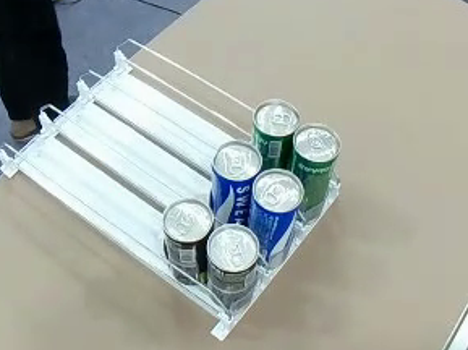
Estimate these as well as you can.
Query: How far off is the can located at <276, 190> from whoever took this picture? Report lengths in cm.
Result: That's 58.4 centimetres.
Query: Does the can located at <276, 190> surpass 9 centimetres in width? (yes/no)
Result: no
